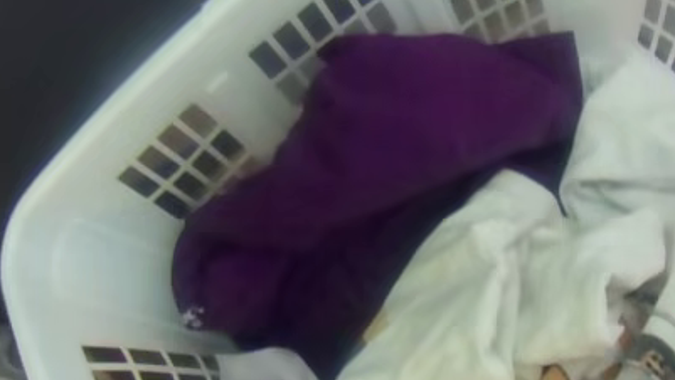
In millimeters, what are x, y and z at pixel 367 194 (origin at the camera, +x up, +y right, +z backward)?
(-3, 19, -359)

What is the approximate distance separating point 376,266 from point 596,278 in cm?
16.2

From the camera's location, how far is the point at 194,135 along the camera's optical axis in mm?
406

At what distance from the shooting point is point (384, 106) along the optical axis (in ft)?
1.182

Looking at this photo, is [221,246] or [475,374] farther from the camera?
[221,246]

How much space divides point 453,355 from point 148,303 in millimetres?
237

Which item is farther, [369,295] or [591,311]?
[369,295]

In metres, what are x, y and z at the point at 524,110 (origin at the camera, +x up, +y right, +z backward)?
(0.059, 0.130, -0.395)

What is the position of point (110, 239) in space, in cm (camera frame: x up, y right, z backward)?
(-3.3, -17.1, -41.1)

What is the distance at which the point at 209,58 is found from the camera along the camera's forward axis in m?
0.378

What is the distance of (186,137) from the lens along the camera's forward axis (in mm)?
405

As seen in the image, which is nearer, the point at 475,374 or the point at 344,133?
the point at 475,374

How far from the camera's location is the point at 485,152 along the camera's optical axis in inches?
14.73

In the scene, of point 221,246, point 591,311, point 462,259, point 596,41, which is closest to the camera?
point 591,311

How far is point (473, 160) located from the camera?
1.215 feet

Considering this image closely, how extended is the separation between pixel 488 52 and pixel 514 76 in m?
0.026

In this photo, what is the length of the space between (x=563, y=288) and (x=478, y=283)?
5.0cm

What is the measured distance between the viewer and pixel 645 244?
1.048ft

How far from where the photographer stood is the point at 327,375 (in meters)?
0.413

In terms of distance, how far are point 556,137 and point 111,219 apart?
0.334 metres

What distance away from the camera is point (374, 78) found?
1.190 ft

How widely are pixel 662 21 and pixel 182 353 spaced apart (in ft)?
1.573

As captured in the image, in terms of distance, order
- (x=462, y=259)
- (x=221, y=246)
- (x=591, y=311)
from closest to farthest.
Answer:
1. (x=591, y=311)
2. (x=462, y=259)
3. (x=221, y=246)
